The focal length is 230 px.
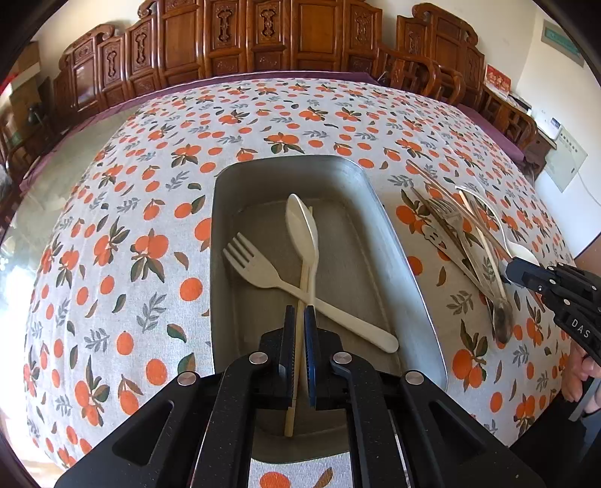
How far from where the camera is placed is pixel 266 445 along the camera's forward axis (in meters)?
0.115

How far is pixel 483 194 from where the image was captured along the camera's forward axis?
27.4cm

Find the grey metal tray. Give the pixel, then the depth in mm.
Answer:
(406, 272), 136 mm

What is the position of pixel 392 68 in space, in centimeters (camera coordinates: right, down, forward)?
(43.5, -87.9, 75.2)

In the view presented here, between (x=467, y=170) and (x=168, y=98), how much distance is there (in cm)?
70.3

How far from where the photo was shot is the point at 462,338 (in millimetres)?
161

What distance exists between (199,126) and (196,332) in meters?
0.335

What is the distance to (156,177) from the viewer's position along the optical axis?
0.816 ft

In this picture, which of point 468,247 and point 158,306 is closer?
point 158,306

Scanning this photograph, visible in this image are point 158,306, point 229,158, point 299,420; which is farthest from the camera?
point 229,158

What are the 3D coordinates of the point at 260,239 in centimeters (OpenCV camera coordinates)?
(-3.5, -1.4, 20.2)

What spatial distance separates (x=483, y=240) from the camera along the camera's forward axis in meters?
0.217

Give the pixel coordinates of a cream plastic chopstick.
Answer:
(297,360)

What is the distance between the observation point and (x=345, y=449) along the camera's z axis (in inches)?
4.53

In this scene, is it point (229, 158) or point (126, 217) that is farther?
point (229, 158)

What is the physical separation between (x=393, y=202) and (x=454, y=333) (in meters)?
0.154

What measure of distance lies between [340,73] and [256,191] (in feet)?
3.645

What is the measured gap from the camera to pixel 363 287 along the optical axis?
0.184 metres

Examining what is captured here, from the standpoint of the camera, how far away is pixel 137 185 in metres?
0.242
